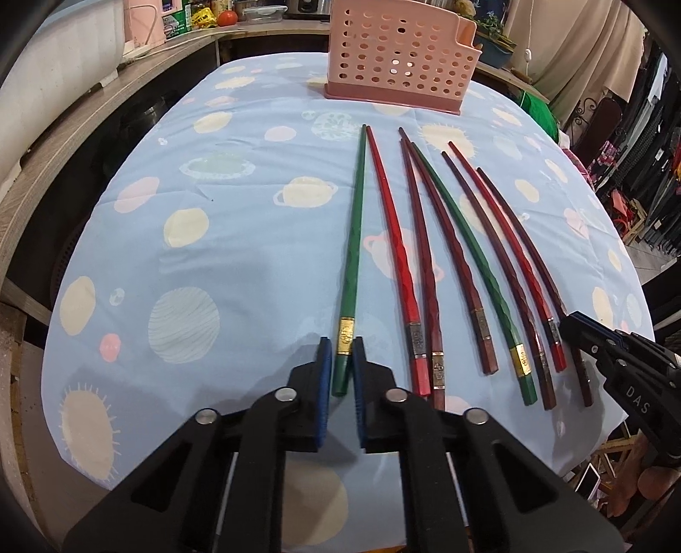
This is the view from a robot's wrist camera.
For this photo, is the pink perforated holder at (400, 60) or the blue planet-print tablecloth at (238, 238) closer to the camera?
The blue planet-print tablecloth.
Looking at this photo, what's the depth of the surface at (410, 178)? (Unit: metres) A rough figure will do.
0.20m.
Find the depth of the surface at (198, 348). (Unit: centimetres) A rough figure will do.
12cm.
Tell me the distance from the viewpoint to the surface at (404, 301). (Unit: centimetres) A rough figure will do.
14cm.
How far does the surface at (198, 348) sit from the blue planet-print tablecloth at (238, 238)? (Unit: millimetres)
72mm.
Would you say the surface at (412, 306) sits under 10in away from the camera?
Yes.
